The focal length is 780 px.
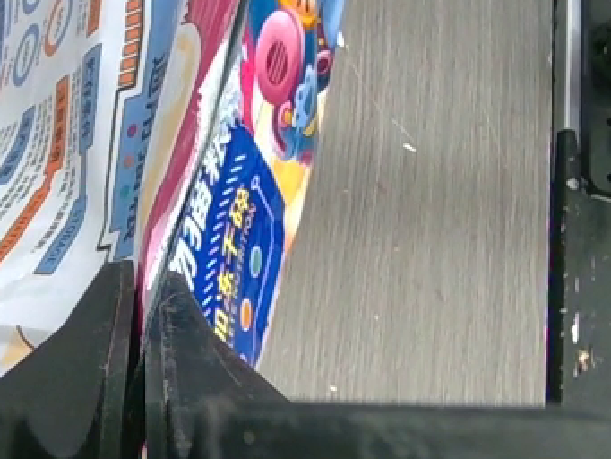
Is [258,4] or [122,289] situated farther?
[258,4]

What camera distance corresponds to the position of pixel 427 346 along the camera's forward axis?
1.558 feet

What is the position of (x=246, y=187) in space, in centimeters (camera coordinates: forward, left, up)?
(26.0, 2.0, 1.4)

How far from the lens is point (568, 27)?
1.878 feet

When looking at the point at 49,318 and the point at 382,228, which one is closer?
the point at 49,318

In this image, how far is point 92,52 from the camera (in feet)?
0.685

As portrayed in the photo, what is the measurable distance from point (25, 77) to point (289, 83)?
92 mm

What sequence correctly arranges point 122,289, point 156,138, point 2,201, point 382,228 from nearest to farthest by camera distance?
point 122,289 → point 156,138 → point 2,201 → point 382,228

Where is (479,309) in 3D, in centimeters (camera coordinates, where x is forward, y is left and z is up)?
(49.4, -10.0, -4.7)

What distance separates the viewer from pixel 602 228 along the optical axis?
21.05 inches

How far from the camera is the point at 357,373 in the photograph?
0.456 meters

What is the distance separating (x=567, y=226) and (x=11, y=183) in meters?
0.392

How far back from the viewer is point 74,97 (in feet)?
0.703

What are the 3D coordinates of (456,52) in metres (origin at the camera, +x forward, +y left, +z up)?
(0.539, -0.097, 0.118)

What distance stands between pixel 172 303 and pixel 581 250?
1.471 feet

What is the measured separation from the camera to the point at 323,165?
0.483 m

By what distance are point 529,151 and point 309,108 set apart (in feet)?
0.902

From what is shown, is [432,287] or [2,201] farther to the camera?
[432,287]

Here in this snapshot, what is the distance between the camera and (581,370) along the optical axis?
0.503 m

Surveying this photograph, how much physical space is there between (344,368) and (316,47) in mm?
211

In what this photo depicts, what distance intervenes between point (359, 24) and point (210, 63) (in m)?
0.386

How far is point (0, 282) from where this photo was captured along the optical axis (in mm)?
195

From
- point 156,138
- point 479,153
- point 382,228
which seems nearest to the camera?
point 156,138
